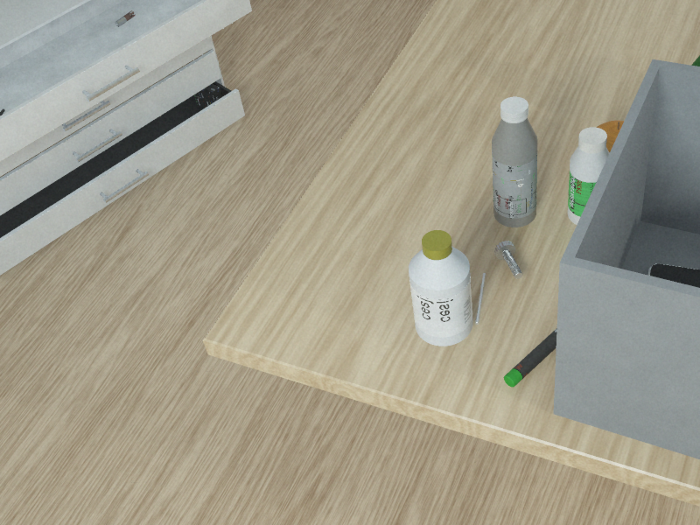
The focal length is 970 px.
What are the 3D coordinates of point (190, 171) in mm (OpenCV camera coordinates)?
(-399, -226, 2418)

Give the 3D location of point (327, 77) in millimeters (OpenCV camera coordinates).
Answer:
(-60, -501, 2621)

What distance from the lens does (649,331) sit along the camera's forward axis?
816mm

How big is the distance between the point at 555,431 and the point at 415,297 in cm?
19.5

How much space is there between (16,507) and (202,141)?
3.441ft

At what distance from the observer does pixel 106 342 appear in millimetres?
2060

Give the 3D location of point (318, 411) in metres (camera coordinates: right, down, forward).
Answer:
(-0.060, 0.288, 1.867)

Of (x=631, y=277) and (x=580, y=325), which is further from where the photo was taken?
(x=580, y=325)

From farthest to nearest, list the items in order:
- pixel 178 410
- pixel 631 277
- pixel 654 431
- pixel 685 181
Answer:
pixel 178 410 > pixel 685 181 > pixel 654 431 > pixel 631 277

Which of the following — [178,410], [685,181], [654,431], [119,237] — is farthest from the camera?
[119,237]

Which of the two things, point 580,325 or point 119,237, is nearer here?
point 580,325

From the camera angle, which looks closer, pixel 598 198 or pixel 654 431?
pixel 598 198

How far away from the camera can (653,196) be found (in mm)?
1092

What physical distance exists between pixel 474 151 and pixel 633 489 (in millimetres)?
753

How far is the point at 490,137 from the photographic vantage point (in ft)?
4.16

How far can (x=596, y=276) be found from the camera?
0.80 meters

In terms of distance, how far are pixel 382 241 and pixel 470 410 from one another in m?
0.27

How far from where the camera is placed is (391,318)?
1.08 m

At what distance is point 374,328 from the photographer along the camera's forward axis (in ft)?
3.51

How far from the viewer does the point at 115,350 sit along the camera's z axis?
6.698 ft

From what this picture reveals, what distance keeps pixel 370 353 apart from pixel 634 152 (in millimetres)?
344

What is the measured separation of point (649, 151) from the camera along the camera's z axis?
1.05m

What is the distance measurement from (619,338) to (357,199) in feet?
1.52
